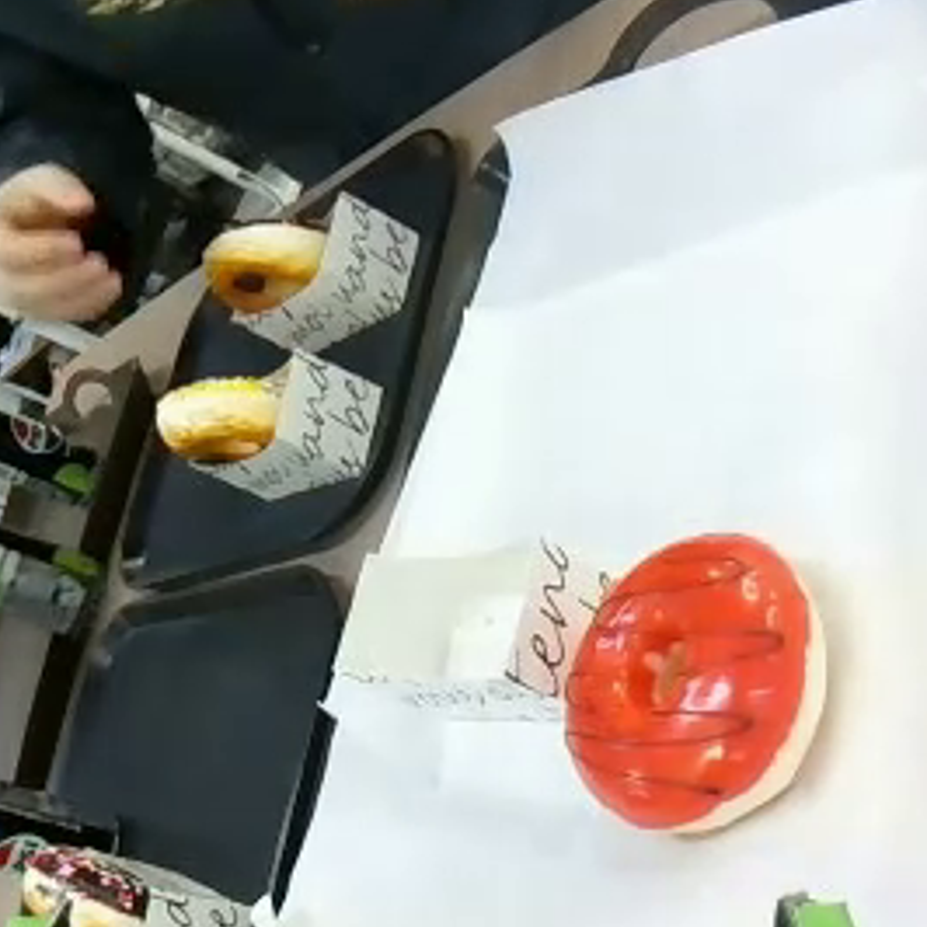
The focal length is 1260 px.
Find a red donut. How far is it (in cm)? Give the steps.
Location: (702, 667)
Edges: (695, 538), (695, 831)
Size in the image = 831 - 538 = 293 px
Real size ≈ 9.0 cm
Depth = focal length · real size / size in the image = 1260 · 9.0 / 293 = 38.7 cm
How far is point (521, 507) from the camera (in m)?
0.50
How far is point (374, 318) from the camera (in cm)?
69.9
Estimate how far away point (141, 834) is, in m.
0.73
